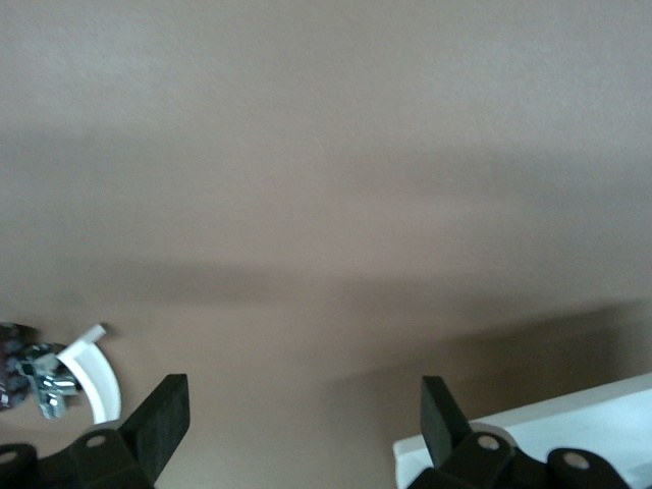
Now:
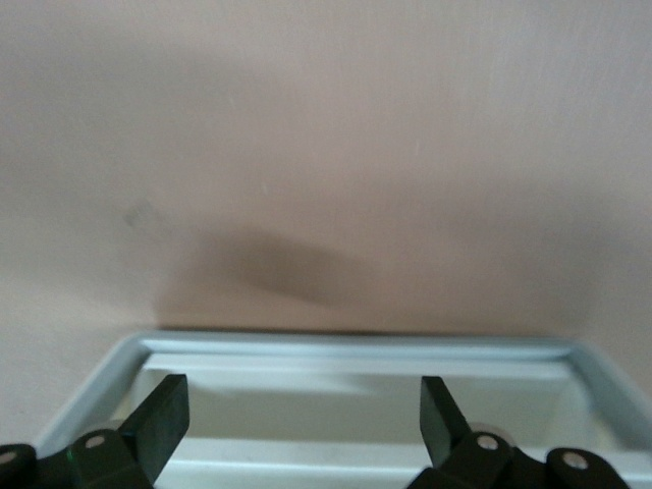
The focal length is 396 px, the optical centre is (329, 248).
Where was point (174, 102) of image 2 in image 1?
hidden
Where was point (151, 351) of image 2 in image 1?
out of view
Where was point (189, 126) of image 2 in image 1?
hidden
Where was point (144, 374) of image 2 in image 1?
out of view
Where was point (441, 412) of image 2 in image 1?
on the gripper
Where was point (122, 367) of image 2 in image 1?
out of view
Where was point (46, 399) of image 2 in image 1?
out of view
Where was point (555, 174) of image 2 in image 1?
out of view
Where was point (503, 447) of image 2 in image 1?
on the gripper
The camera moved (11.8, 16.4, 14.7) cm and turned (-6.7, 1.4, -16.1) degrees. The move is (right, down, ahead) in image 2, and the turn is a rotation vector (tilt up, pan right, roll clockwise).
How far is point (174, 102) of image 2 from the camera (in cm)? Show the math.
In image 1: hidden, so can't triangulate
Depth ~ 19.4 cm
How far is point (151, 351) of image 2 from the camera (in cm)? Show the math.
In image 1: out of view, so can't triangulate
Depth ~ 24.0 cm
